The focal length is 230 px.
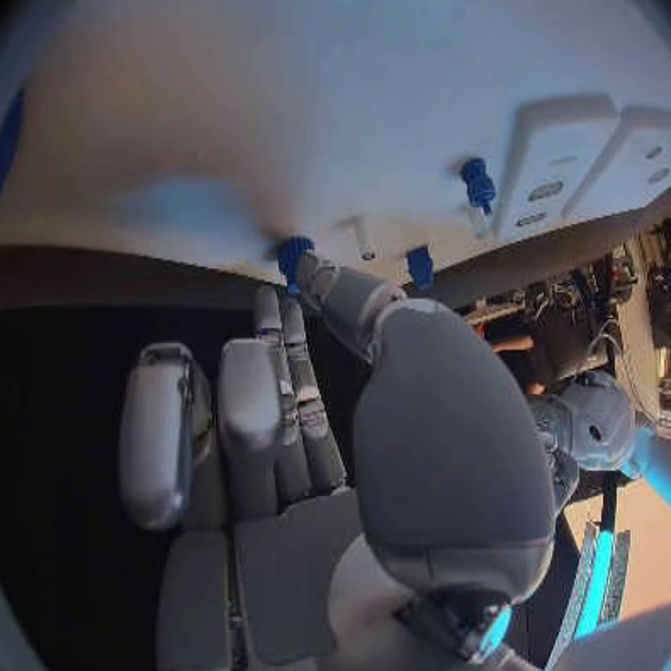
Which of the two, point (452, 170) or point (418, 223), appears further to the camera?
point (418, 223)

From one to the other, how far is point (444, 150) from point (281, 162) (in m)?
0.066

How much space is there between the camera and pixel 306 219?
0.110m

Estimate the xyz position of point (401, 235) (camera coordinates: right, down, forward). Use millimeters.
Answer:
(44, -55, 145)

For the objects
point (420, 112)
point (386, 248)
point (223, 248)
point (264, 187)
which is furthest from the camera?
point (386, 248)

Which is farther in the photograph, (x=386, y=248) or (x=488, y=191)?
(x=386, y=248)

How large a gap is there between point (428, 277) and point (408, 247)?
25 millimetres

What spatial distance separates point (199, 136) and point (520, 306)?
5.348ft

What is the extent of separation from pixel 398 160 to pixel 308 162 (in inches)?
1.46

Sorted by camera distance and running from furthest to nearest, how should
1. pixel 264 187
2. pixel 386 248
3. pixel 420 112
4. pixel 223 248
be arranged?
pixel 386 248
pixel 223 248
pixel 264 187
pixel 420 112

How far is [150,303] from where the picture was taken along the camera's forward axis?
139 millimetres

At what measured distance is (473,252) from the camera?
0.193 m

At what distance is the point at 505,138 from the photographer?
69mm

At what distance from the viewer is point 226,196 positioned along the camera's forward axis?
0.080m

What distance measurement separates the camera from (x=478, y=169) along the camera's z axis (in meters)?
0.084

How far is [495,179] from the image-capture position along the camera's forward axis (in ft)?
0.313

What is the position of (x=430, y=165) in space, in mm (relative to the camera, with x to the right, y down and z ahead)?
(41, -62, 87)

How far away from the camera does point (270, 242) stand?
0.118 metres

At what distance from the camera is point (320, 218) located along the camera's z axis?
111mm

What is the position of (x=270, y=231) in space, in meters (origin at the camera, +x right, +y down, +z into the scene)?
(-0.033, -0.043, 0.111)

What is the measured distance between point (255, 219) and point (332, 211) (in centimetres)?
3.7

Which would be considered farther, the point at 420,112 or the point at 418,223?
the point at 418,223

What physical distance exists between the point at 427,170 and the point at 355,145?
0.038 meters
